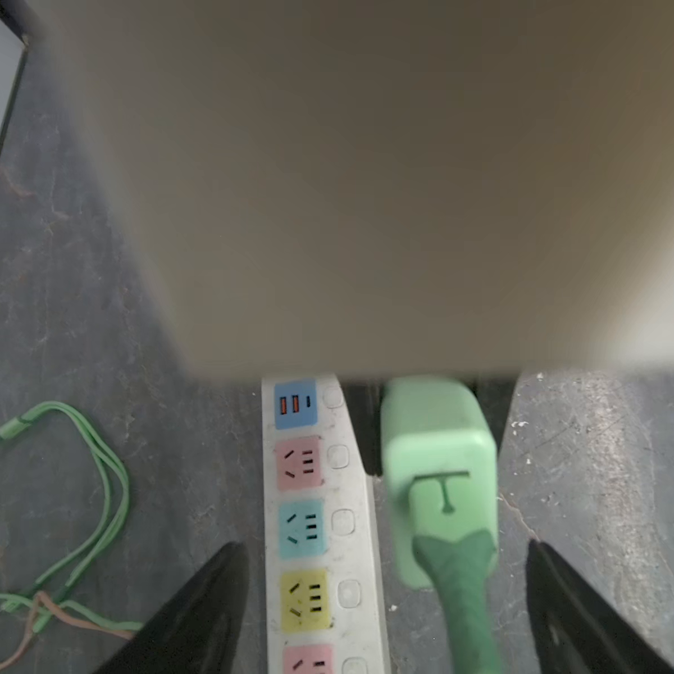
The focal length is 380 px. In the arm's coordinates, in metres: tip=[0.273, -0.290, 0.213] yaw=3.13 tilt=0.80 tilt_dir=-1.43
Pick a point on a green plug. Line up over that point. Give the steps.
Green plug: at (436, 467)
Where the gripper would land: (426, 503)
Offset right in the image ≈ 0.014 m
Offset up in the image ≈ 0.020 m
Image right, in the arm's axes = (cos(yaw), sin(yaw)) = (cos(3.13), sin(3.13)) = (-1.000, 0.012)
Image up, in the arm's axes = (-sin(yaw), cos(yaw)) = (-0.012, -1.000)
Move = offset right · image right + offset up · image up = 0.014 · (-1.000, 0.012) + 0.020 · (-0.012, -1.000) = (-0.014, -0.020) m
New position = tip + move = (0.273, -0.290) + (-0.014, -0.020) = (0.259, -0.310) m
Length of the move = √((-0.014)² + (-0.020)²) = 0.024 m
Lined up before moving (within 0.02 m)? 0.024 ≥ 0.02, so no
